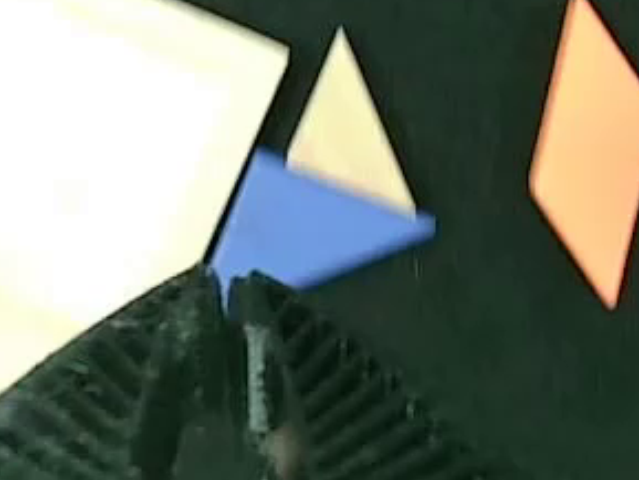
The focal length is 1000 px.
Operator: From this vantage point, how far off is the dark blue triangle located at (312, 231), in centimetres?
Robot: 24.6 cm
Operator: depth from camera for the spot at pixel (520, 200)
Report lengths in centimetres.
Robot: 25.4 cm
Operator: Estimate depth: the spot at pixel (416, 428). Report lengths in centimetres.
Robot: 10.4 cm
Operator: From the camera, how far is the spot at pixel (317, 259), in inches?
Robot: 9.7 in
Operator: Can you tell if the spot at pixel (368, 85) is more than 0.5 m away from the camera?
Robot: No
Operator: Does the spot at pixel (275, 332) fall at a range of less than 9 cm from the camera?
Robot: No
